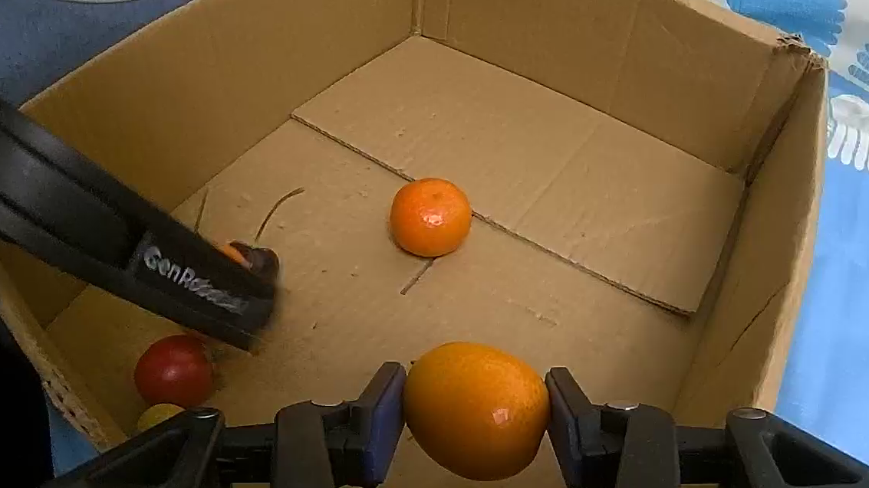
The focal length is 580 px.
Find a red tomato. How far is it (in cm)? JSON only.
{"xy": [172, 371], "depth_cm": 19.5}
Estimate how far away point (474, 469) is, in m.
0.117
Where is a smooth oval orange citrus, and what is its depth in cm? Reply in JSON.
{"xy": [475, 402], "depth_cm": 11.8}
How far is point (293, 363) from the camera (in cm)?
23.4
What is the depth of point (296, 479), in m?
0.071
